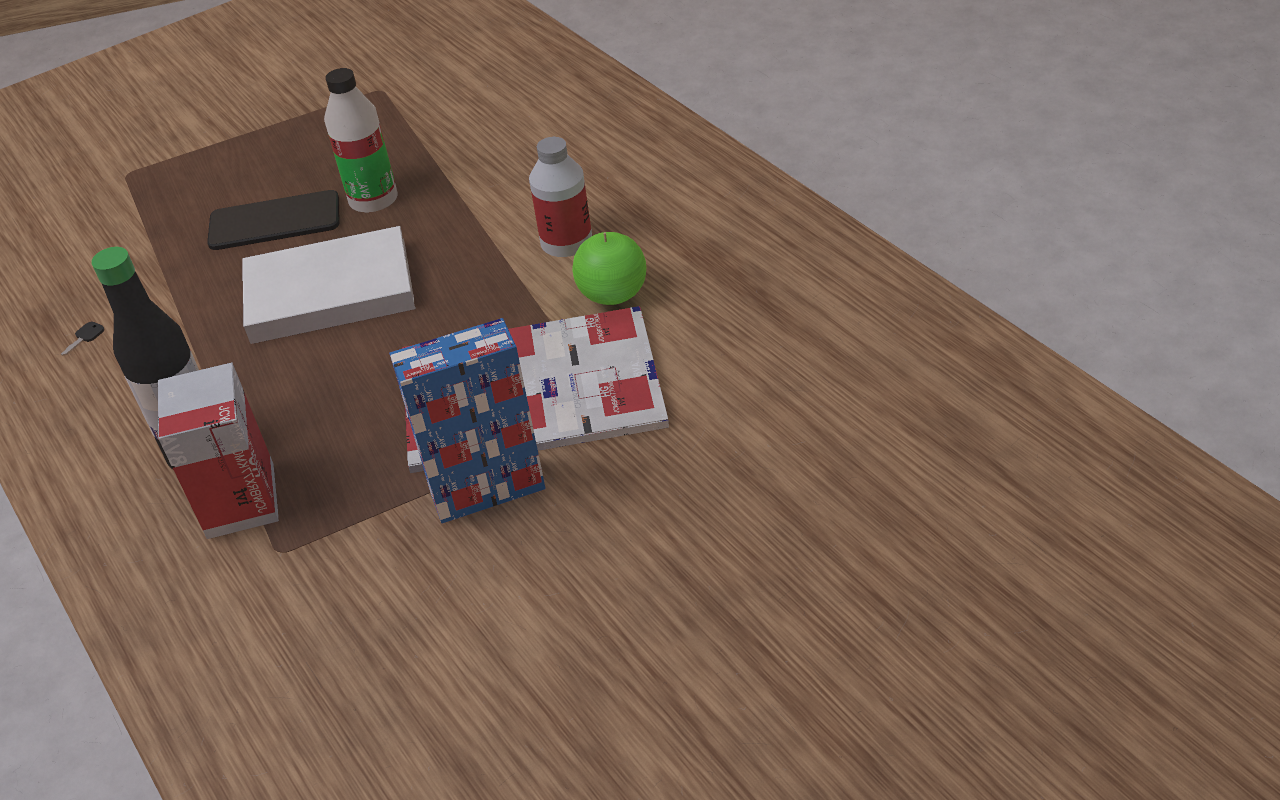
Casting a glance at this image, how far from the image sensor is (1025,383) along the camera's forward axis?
49.47 inches

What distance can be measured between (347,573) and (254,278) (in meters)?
0.409

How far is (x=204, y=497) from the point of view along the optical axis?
3.849 feet

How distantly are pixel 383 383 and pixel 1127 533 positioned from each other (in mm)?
695

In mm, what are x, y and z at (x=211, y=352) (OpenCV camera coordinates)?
(-435, -48, 1389)

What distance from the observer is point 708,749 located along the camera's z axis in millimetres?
1015

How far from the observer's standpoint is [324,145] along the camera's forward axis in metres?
1.645

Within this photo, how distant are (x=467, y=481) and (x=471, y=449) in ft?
0.121

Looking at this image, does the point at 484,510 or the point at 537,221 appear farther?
the point at 537,221

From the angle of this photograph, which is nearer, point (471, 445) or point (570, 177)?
point (471, 445)

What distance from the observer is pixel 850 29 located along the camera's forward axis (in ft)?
10.134

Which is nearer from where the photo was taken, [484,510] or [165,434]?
[165,434]

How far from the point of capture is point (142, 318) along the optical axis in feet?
3.805

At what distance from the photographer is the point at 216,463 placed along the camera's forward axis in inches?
45.31

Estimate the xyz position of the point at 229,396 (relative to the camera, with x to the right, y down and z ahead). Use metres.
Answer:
(-0.344, -0.003, 1.145)

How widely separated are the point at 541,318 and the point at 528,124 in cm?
36.0

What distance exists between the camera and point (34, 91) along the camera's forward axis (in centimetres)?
180.1

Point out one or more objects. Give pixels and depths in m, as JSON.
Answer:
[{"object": "phone", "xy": [273, 219], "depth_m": 1.531}, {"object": "key", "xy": [85, 335], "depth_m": 1.423}]
